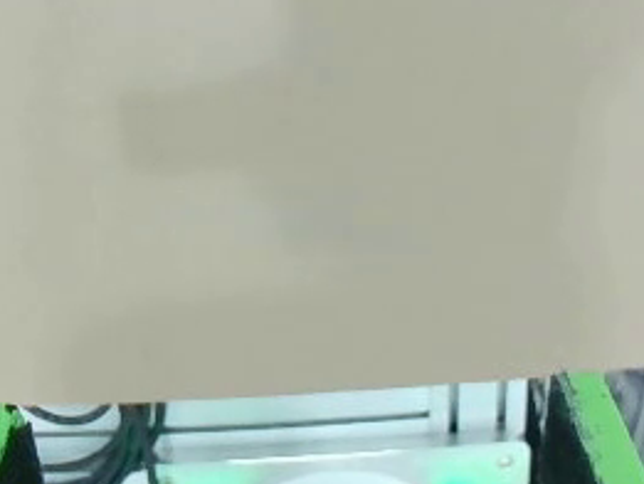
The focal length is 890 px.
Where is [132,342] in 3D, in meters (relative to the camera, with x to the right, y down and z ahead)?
(-0.074, 0.040, 0.345)

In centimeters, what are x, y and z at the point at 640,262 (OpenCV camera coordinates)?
(12.4, 0.9, 33.5)

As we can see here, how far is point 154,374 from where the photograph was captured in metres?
0.35

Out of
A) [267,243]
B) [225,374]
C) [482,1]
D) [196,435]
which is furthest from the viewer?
[196,435]

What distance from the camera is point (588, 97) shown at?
1.007 feet

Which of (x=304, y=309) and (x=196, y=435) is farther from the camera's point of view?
(x=196, y=435)

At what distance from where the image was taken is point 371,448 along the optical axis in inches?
21.42

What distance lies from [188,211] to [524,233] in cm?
12.4

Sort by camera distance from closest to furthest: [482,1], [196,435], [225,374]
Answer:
[482,1], [225,374], [196,435]

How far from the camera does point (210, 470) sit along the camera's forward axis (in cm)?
54.4

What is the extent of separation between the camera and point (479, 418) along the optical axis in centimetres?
54.1

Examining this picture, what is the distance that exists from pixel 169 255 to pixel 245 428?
0.23m

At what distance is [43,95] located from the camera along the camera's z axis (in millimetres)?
303

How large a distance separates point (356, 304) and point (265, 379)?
0.160ft

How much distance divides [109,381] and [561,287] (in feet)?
0.60

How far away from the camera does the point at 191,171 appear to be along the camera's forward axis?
0.32 metres

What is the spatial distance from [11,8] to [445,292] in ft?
0.62

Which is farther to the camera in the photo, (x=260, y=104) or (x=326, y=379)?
(x=326, y=379)

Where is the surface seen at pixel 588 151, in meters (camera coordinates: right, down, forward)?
(0.097, -0.032, 0.316)

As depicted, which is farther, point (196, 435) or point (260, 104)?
point (196, 435)

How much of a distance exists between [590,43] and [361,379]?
15.6 cm

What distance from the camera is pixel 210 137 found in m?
0.31

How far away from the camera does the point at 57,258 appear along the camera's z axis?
1.080 feet
